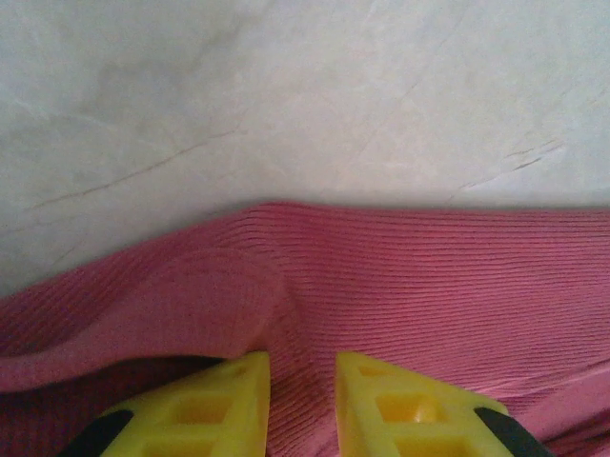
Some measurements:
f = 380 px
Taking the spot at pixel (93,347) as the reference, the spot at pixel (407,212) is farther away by 3cm.
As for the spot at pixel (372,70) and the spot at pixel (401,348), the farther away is the spot at pixel (401,348).
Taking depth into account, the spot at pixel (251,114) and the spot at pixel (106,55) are 3cm apart.
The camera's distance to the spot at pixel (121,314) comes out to 8cm.
